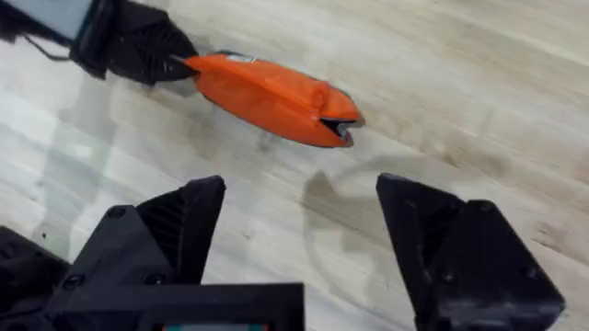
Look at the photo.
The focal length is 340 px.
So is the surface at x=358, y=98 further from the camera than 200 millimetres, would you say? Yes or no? Yes.
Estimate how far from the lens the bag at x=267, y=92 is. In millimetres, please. Its depth is about 389 millimetres.
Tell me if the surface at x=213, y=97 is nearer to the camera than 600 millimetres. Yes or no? Yes.
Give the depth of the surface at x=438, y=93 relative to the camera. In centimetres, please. 44.6 centimetres, roughly.
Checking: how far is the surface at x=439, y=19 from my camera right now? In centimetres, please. Somewhere near 45.0 centimetres.
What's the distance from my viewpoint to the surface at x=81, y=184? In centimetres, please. Estimated at 52.5 centimetres.
